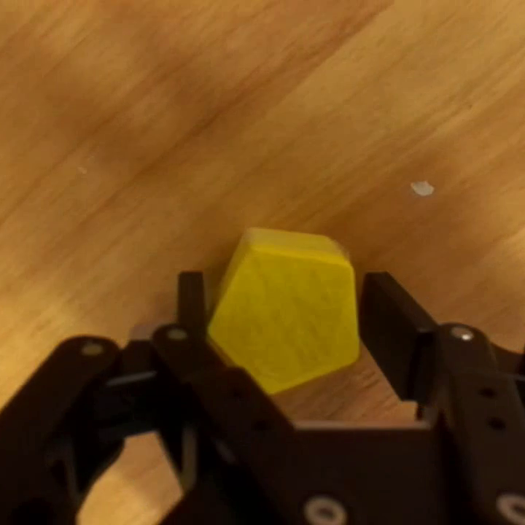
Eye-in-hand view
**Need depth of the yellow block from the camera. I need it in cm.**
about 15.4 cm

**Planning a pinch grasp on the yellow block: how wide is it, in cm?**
about 4.0 cm

